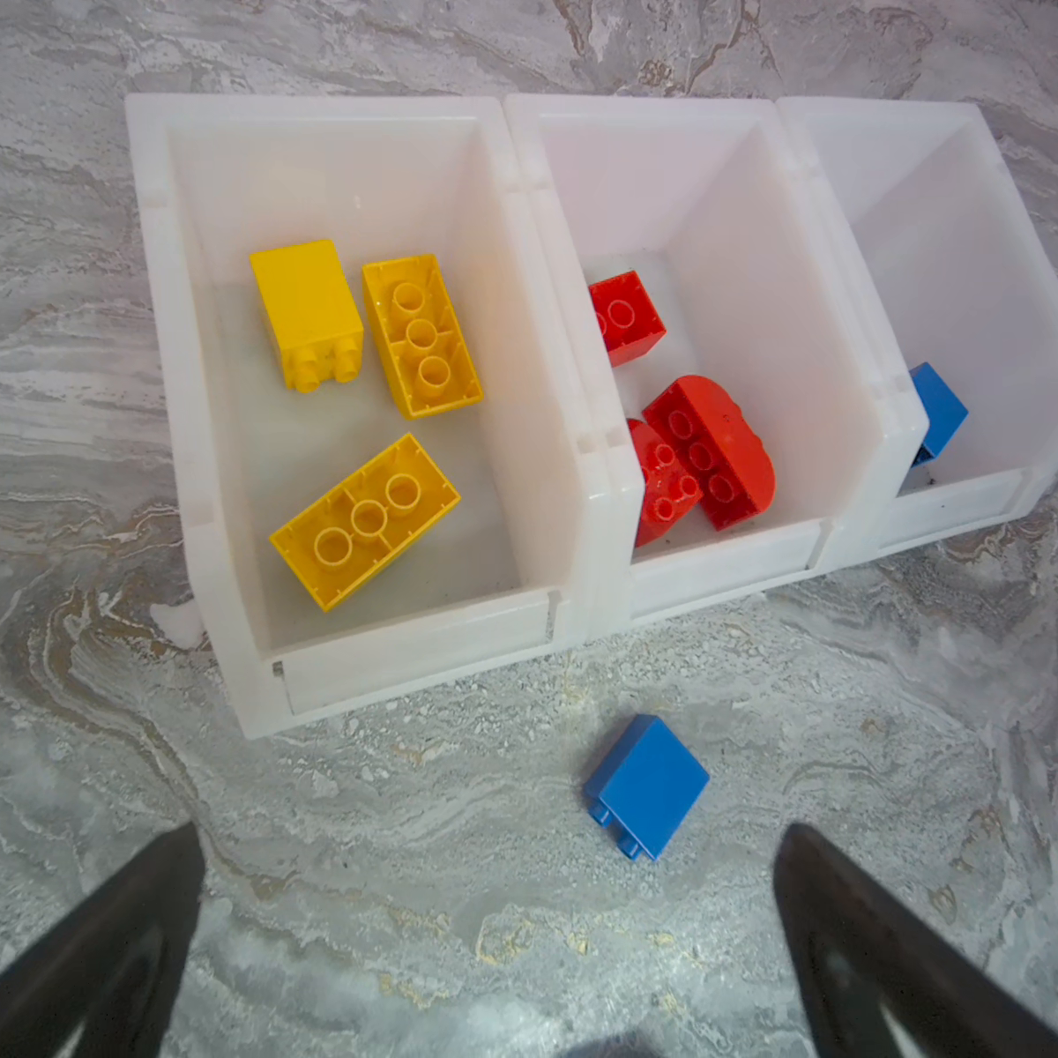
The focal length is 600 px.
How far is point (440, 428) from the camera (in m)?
0.26
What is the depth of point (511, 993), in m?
0.21
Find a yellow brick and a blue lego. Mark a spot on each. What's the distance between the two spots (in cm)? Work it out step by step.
Yellow brick: at (368, 519), depth ≈ 22.5 cm
Blue lego: at (644, 787), depth ≈ 22.8 cm
Difference across the image ≈ 14.2 cm
Depth difference = 22.8 − 22.5 = 0.3 cm
Distance = √(difference across the image² + depth difference²) = √(14.2² + 0.3²) = 14.2 cm
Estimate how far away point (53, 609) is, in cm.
20.9
